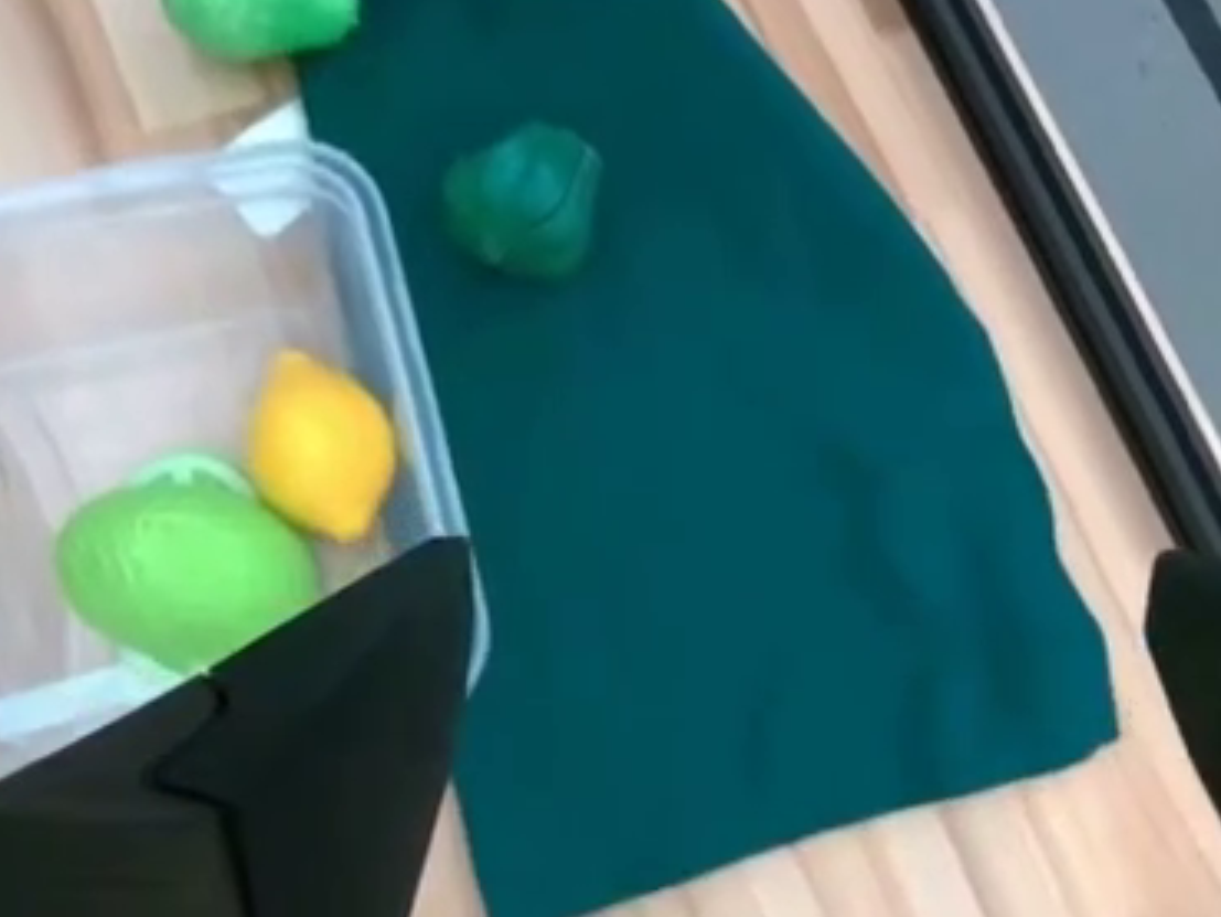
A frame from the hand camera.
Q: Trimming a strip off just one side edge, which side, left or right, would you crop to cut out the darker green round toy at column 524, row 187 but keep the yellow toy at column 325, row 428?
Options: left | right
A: right
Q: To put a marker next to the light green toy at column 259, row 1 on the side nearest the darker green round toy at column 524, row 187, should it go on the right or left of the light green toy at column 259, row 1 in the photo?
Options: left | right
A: right
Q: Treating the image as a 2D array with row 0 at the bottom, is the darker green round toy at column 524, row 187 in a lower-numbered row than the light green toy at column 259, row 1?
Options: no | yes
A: yes
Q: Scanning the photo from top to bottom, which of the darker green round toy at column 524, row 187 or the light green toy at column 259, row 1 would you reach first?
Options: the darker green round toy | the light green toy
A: the light green toy
